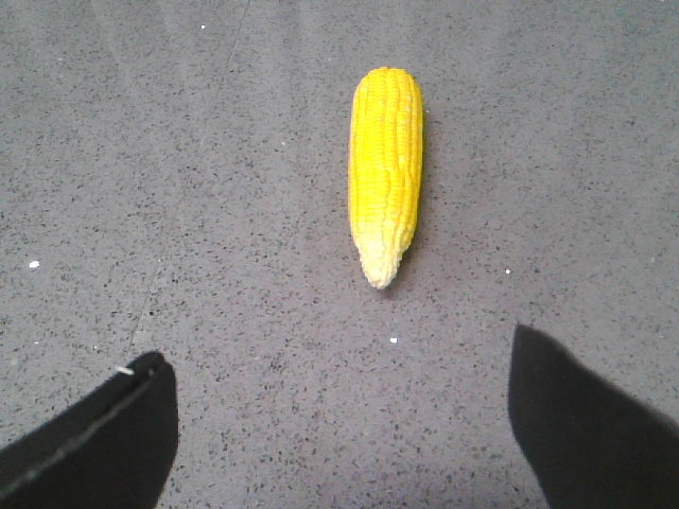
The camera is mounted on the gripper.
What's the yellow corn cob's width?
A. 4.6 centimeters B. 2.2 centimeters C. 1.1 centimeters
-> A
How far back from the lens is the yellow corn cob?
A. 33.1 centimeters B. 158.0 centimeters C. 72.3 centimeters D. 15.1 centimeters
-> A
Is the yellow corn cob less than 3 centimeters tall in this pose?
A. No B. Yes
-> A
